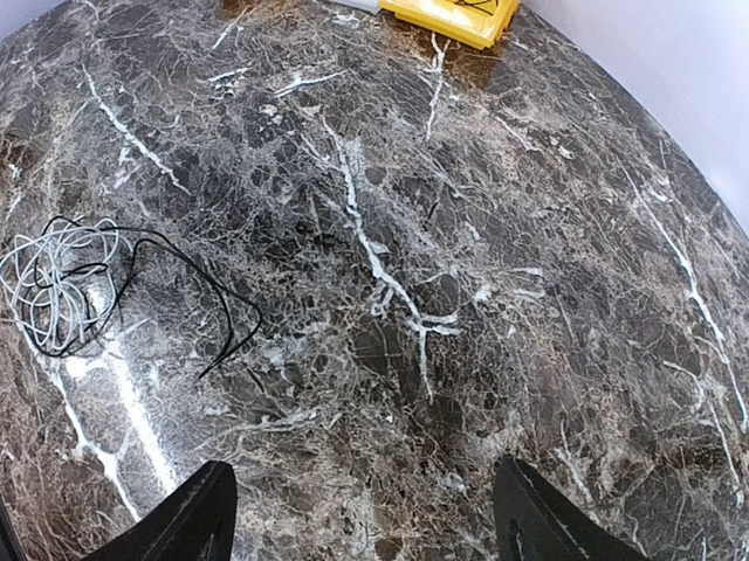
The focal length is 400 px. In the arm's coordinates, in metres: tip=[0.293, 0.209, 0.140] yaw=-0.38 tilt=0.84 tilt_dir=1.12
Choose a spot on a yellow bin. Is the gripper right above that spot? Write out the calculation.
Yellow bin: pixel (472, 22)
Where the gripper would land: (348, 460)
Offset right in the image ≈ 0.109 m
Offset up in the image ≈ 0.360 m
Image right, in the arm's axes = (cos(yaw), sin(yaw)) = (cos(-0.38), sin(-0.38)) = (0.929, -0.371)
Image up, in the arm's axes = (-sin(yaw), cos(yaw)) = (0.371, 0.929)
Move = offset right × image right + offset up × image up = 0.109 × (0.929, -0.371) + 0.360 × (0.371, 0.929) = (0.235, 0.294) m
New position = tip + move = (0.293, 0.209) + (0.235, 0.294) = (0.528, 0.503) m
Distance to move = √(0.235² + 0.294²) = 0.376 m
Lined up (within 0.02 m)? 0.376 ≥ 0.02, so no
